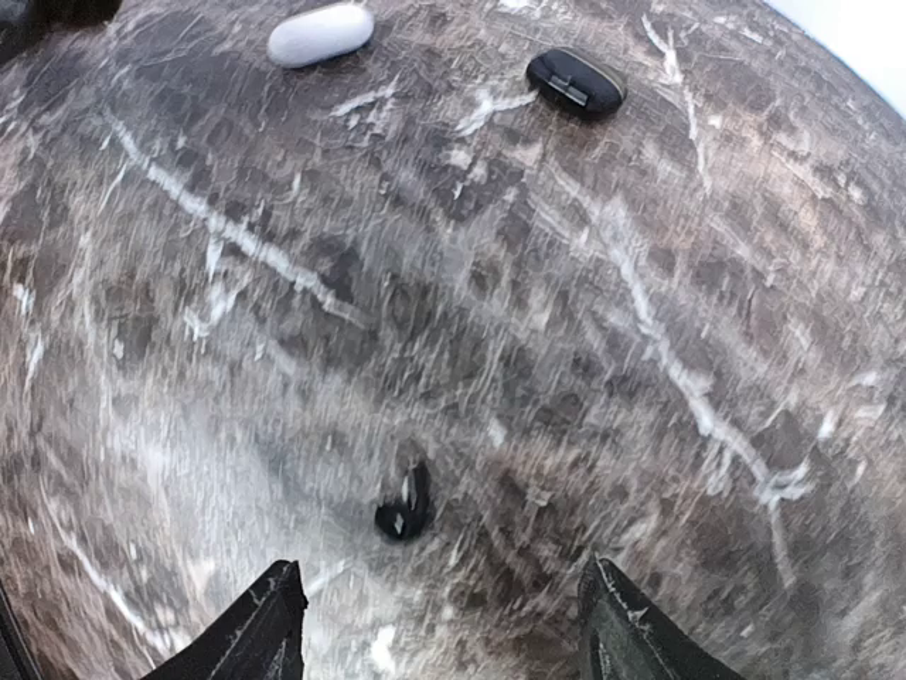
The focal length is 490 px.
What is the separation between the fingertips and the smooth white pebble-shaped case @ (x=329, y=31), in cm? The gap is 29 cm.
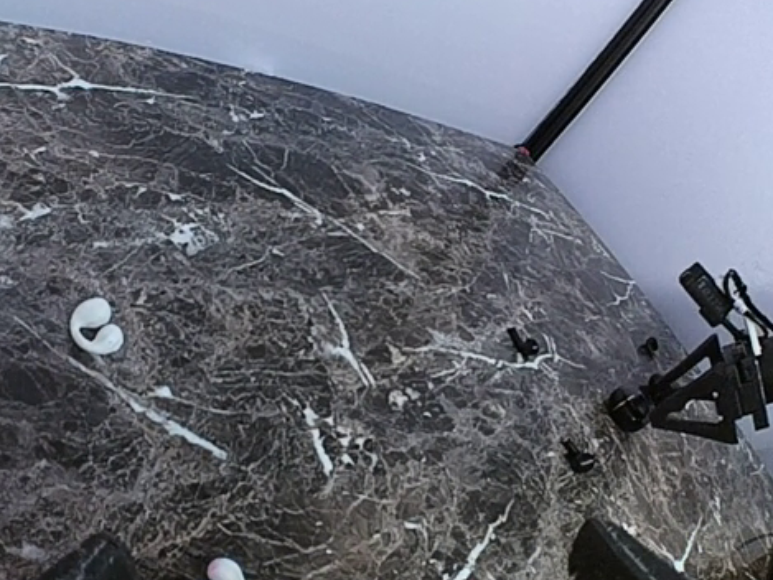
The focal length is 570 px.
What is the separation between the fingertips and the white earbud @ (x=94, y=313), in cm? The gap is 19 cm.
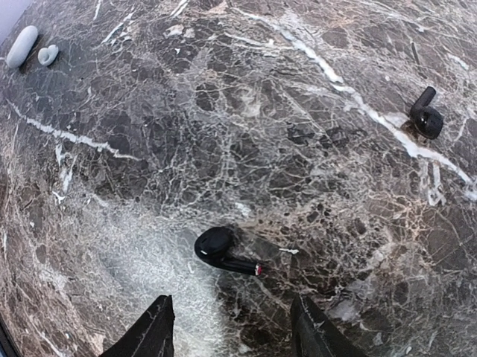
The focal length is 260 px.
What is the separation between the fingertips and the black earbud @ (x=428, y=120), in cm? The gap is 12 cm.
